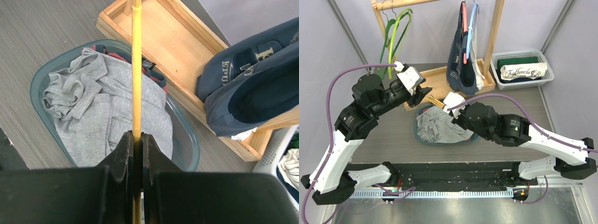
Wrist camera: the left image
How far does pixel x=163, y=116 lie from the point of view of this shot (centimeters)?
Around 42.5 cm

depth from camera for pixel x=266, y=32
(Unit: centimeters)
Around 49.5 cm

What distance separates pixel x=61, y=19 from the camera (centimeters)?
Around 51.6 cm

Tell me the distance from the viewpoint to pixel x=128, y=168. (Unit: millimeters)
Around 89 mm

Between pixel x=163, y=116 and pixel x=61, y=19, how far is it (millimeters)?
Around 362 mm

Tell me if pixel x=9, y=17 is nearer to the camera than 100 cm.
Yes

